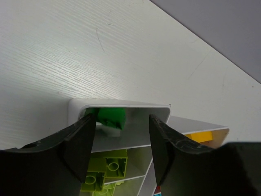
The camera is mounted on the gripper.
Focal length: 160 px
Give me the range from the camera to pixel column 50, row 40.
a. 23.6 cm
b. 37.1 cm

a.

Which of these two is further from the camera: pixel column 250, row 77, pixel column 45, row 19?
a. pixel column 45, row 19
b. pixel column 250, row 77

b.

Judging by depth only, is pixel column 127, row 48 nearer to the viewer than pixel column 175, row 184?
a. Yes
b. No

b.

